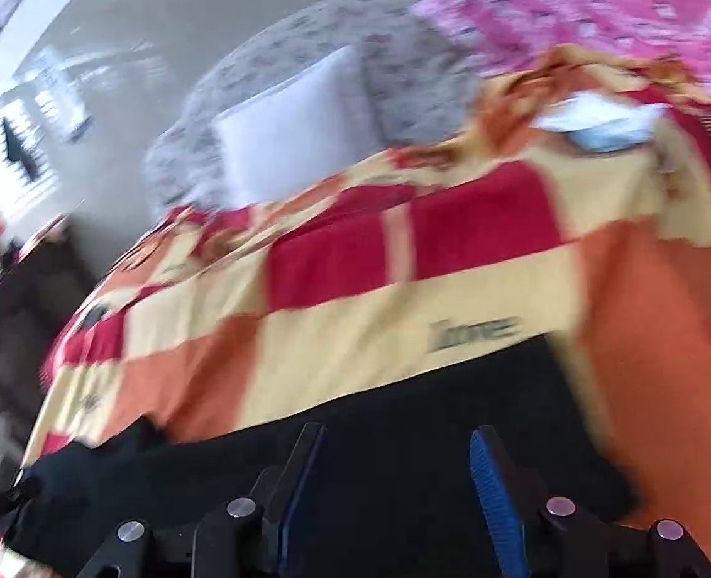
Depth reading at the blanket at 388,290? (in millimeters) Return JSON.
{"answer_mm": 295}
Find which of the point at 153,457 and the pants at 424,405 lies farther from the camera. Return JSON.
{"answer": "point at 153,457"}
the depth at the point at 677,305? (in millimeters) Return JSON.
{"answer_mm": 161}
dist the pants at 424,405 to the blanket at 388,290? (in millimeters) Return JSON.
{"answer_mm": 118}
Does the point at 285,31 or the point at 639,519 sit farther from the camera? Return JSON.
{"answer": "point at 285,31"}
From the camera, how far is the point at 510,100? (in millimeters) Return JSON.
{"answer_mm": 555}
